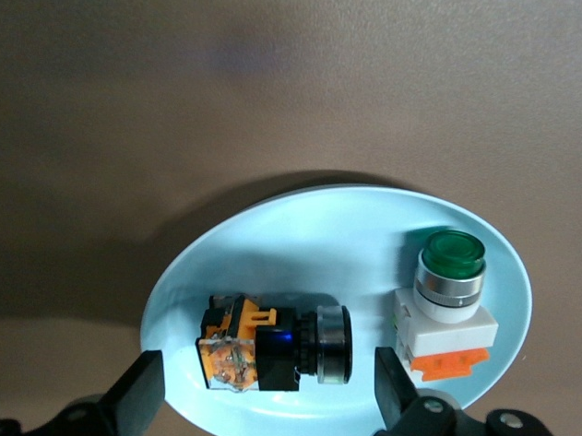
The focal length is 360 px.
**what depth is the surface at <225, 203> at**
14.7 cm.

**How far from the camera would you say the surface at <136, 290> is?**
16.8 cm.

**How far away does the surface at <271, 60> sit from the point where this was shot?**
12.0 cm.

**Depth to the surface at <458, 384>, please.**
20.3 cm.

